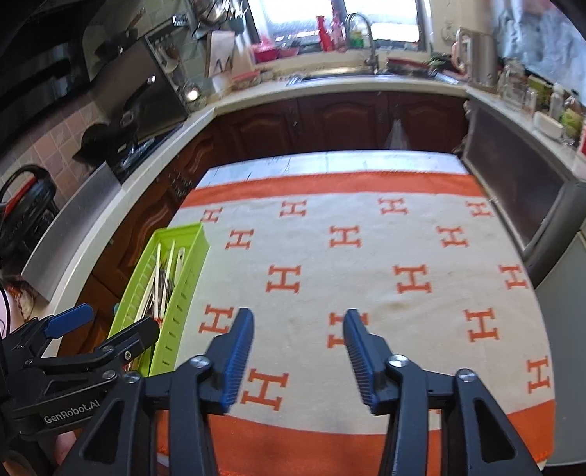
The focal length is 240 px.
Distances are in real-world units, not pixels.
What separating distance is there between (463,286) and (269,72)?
1400mm

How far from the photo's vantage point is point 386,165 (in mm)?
485

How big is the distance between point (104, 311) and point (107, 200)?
0.268 m

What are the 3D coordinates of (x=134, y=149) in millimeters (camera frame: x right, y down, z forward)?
(-594, -344, 713)

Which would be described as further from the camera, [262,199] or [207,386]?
[262,199]

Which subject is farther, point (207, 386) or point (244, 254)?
point (244, 254)

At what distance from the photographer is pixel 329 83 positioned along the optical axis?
78.2 centimetres

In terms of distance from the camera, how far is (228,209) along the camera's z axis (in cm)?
47.3

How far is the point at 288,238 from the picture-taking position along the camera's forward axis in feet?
1.251

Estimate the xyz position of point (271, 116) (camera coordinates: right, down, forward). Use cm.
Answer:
(-9.0, -50.9, 91.1)

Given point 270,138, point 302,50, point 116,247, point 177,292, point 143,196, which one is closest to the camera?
point 177,292

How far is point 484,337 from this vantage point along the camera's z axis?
201 millimetres

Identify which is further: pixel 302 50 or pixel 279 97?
pixel 302 50

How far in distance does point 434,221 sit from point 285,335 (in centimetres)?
29.0

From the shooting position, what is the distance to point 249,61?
1113 mm

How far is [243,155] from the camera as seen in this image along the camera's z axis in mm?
1061

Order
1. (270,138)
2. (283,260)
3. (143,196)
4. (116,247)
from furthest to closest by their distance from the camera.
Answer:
1. (270,138)
2. (143,196)
3. (116,247)
4. (283,260)

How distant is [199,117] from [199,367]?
984mm

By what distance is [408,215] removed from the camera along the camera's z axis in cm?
36.4

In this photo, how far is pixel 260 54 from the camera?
1129 mm

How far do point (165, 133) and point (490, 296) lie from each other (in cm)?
105.8

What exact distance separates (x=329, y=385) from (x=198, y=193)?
0.505 m

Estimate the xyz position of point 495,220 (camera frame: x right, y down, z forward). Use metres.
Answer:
(0.363, -0.042, 0.317)
